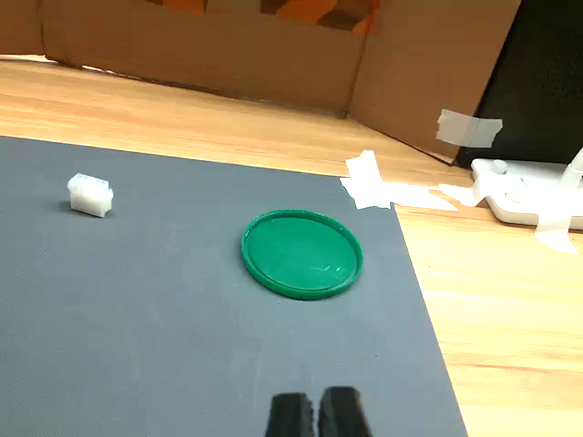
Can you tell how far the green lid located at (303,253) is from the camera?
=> It's about 39.6 centimetres away.
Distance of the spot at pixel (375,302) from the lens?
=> Approximately 37.4 centimetres.
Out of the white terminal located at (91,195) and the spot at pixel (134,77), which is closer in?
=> Looks like the white terminal located at (91,195).
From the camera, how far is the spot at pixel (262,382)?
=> I'd say 30.7 centimetres.
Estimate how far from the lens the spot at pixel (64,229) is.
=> Estimated at 37.6 centimetres.
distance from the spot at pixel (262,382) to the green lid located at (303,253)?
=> It comes to 11.3 centimetres.
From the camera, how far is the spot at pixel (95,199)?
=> That's 38.5 centimetres.
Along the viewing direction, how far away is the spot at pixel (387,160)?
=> I'd say 53.5 centimetres.
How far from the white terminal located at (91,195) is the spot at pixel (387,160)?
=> Around 27.9 centimetres.
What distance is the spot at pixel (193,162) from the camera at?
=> Estimated at 46.8 centimetres.
